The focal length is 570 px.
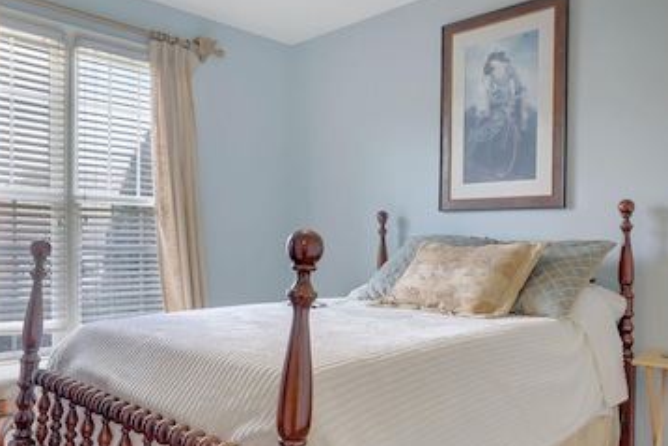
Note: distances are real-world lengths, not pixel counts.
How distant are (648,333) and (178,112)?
117 inches

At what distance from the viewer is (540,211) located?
3.01 meters

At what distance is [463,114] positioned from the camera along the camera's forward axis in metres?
3.33

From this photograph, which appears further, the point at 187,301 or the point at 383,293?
the point at 187,301

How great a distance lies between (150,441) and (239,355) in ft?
1.03

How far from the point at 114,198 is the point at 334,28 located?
1932 millimetres

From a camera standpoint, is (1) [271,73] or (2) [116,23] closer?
(2) [116,23]

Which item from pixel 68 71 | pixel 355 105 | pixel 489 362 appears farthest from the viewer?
pixel 355 105

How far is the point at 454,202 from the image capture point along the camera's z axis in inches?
132

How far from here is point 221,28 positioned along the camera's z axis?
4086 millimetres

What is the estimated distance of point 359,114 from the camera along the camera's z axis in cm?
401

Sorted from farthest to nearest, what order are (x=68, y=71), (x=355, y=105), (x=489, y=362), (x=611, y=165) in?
(x=355, y=105)
(x=68, y=71)
(x=611, y=165)
(x=489, y=362)

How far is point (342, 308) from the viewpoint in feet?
8.55

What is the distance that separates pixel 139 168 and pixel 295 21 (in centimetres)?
148

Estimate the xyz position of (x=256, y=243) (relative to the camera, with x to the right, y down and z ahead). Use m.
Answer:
(-0.56, 0.16, 4.21)

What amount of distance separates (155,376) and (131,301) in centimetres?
206

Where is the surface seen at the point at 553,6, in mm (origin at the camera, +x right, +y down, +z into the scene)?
(1142, -1116, 2969)

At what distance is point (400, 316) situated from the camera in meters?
2.35

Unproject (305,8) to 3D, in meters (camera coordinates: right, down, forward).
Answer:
(-0.18, -1.39, 3.84)

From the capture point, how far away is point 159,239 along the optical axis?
3.65m

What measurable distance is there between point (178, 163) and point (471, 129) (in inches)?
71.9

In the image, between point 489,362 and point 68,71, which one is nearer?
point 489,362

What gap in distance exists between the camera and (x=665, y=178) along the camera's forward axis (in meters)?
2.58
